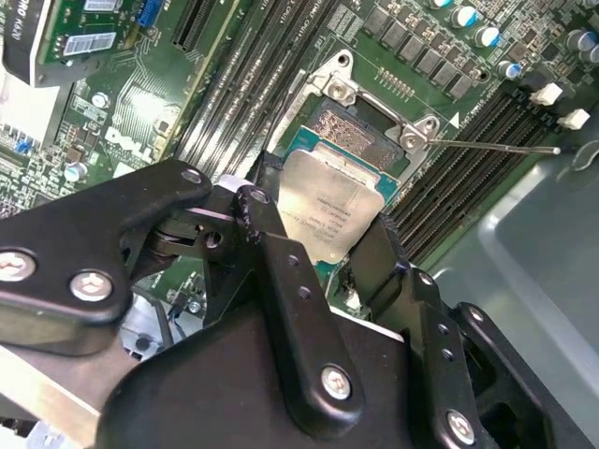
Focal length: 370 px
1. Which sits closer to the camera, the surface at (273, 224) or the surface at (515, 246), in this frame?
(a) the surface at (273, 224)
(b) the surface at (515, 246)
(a) the surface at (273, 224)
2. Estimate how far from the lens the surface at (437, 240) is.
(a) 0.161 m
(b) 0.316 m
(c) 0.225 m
(c) 0.225 m
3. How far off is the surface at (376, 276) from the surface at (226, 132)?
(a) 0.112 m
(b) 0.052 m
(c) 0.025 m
(a) 0.112 m
